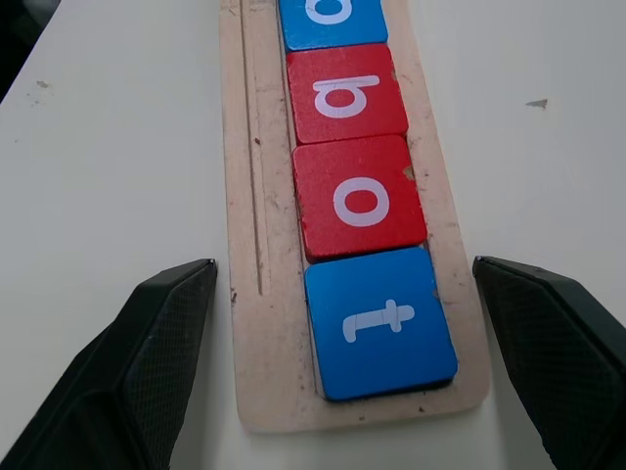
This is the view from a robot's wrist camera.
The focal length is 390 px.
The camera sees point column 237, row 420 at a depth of 9.6 centimeters.
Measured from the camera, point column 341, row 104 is 10.6 centimeters away.
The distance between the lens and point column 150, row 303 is 7.1 centimeters.
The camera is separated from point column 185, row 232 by 11.6 centimeters.
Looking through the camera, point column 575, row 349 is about 6.5 centimeters away.
